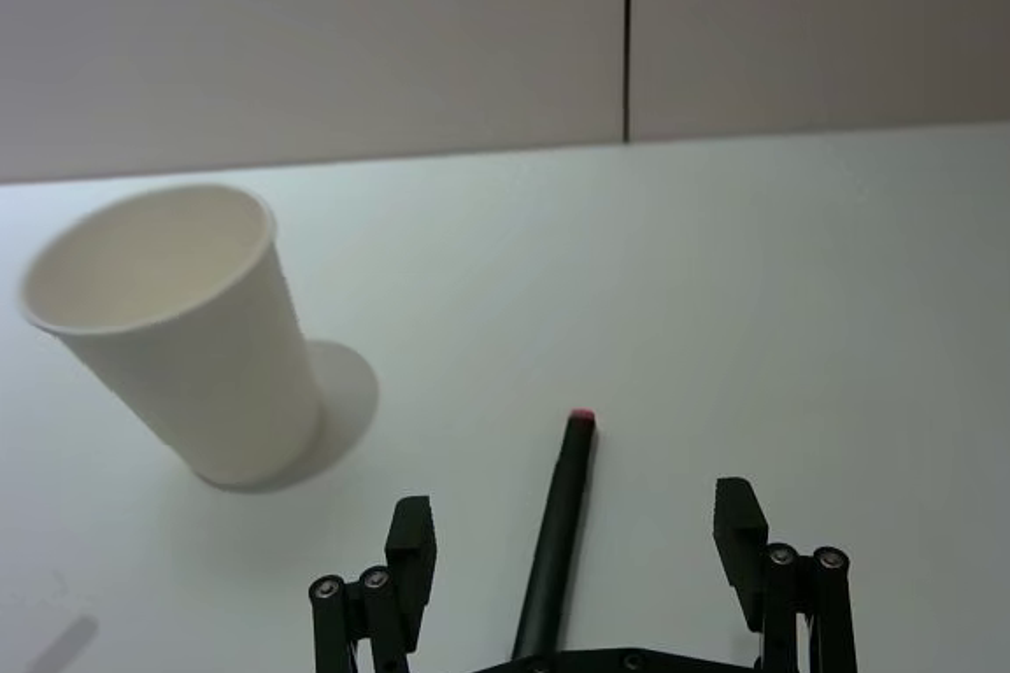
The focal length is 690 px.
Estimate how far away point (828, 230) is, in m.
0.41
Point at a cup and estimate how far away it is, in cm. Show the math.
Position in the image: (162, 288)
Opposite edges: (94, 214), (318, 418)
Size in the image = √((318 − 94)² + (418 − 214)²) = 303 px
Real size ≈ 12.3 cm
Distance = focal length × real size ÷ size in the image = 690 × 12.3 ÷ 303 = 28.0 cm
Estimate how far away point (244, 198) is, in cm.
27.9
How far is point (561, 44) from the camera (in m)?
0.44
